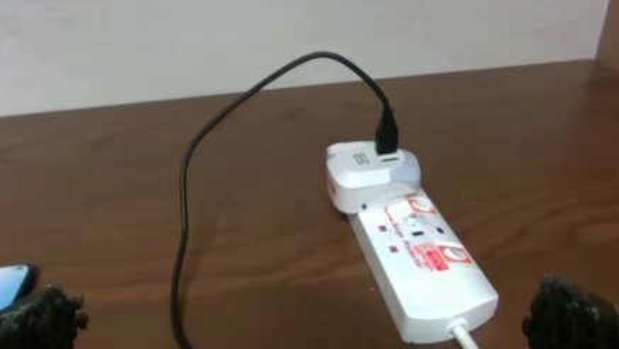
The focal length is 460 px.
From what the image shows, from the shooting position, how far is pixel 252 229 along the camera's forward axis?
0.38 meters

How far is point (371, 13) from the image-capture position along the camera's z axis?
587 mm

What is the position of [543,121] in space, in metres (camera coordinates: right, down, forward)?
(0.262, -0.060, 0.524)

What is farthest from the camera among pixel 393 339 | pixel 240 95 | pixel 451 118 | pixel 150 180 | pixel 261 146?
pixel 240 95

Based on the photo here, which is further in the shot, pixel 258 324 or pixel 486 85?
pixel 486 85

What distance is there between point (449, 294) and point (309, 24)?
15.80 inches

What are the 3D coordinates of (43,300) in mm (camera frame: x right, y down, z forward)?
(-50, 24, 85)

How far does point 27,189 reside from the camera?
1.412 ft

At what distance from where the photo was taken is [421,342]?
0.935ft

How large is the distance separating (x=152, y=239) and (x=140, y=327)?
88mm

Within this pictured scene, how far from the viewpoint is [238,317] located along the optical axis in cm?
30.5

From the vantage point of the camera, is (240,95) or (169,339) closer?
(169,339)

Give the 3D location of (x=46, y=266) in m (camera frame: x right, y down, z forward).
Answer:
(-0.202, 0.070, 0.344)

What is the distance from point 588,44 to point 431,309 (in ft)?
1.91

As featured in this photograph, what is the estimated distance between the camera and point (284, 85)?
62.0 cm

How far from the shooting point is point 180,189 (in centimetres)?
41.6

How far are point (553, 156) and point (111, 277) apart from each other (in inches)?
16.40

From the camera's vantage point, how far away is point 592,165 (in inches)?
17.62

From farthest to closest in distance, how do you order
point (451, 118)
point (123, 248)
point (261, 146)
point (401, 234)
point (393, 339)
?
1. point (451, 118)
2. point (261, 146)
3. point (123, 248)
4. point (401, 234)
5. point (393, 339)

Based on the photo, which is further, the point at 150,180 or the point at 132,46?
the point at 132,46

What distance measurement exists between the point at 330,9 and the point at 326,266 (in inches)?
14.09

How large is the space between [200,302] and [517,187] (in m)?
0.29

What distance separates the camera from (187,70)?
575 mm
